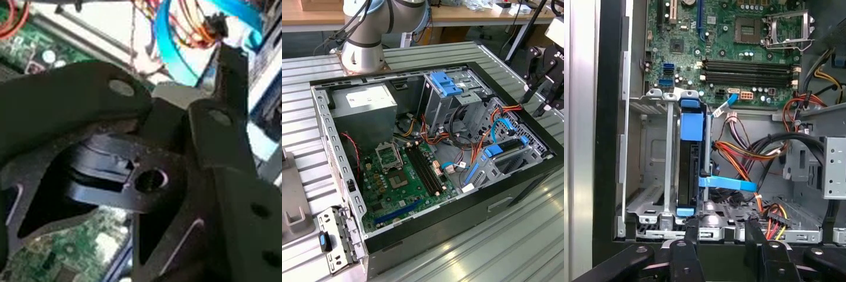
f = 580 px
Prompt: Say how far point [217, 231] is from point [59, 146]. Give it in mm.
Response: 29 mm

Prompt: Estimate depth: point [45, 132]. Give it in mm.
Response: 91 mm

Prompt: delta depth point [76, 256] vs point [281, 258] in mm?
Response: 395 mm

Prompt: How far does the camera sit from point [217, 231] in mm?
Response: 83 mm

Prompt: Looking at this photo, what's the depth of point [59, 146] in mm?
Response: 95 mm

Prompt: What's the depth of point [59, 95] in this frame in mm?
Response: 101 mm

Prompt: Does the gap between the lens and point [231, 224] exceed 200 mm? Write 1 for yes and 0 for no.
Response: 0

